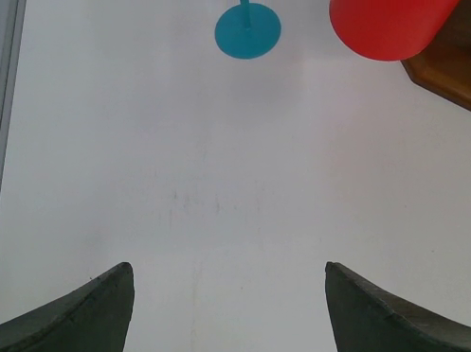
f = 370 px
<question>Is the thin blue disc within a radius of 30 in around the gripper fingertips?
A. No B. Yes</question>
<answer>B. Yes</answer>
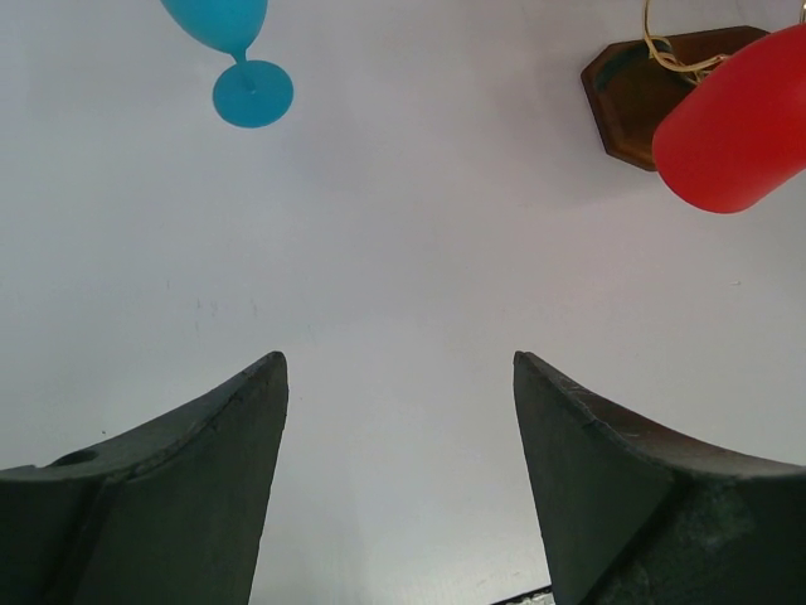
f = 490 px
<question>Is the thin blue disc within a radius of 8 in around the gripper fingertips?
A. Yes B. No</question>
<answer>B. No</answer>
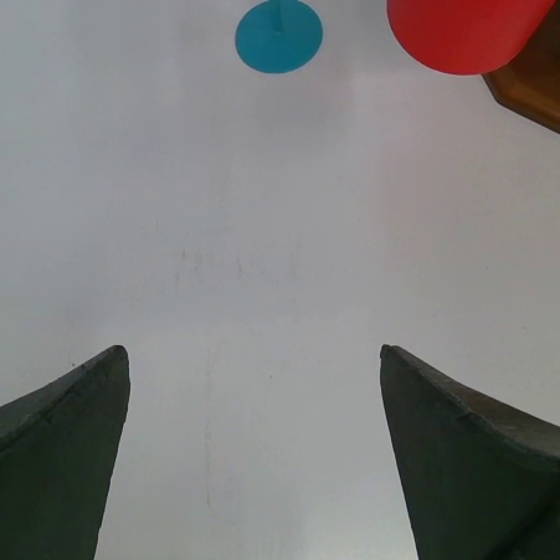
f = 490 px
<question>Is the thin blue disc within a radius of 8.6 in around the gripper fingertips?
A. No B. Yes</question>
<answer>A. No</answer>
